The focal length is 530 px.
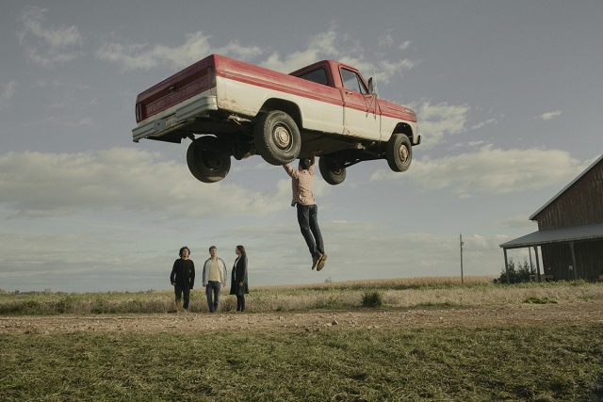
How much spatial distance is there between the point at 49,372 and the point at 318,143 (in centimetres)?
488

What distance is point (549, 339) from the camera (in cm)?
791

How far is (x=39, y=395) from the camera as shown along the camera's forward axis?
5.61 metres

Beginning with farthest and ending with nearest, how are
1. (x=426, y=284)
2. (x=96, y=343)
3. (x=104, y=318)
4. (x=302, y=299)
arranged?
(x=426, y=284), (x=302, y=299), (x=104, y=318), (x=96, y=343)

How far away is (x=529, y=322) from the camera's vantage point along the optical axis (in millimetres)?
9852

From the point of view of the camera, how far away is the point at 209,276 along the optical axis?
14516 millimetres

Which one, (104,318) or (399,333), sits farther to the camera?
(104,318)

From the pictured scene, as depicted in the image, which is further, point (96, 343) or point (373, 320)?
point (373, 320)

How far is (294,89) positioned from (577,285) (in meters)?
24.6

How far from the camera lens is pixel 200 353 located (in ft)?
23.3

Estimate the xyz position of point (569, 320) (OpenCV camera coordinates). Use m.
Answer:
(5.11, 2.28, 10.09)

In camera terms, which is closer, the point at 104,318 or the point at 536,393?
the point at 536,393

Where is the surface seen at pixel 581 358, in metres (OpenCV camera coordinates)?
(3.70, 2.08, 6.98)

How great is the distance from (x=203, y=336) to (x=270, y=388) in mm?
2912

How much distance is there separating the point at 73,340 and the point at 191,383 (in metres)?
3.44

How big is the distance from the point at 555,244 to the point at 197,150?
109 feet

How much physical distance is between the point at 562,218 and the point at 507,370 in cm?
3466

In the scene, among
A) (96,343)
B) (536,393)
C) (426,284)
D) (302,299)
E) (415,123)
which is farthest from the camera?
(426,284)

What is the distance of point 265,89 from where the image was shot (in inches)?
270

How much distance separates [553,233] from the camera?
35.2 metres

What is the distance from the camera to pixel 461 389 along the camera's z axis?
584 centimetres

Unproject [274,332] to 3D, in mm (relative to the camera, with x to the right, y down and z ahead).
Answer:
(-445, 2188, 8773)

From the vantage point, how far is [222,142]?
8.20 meters
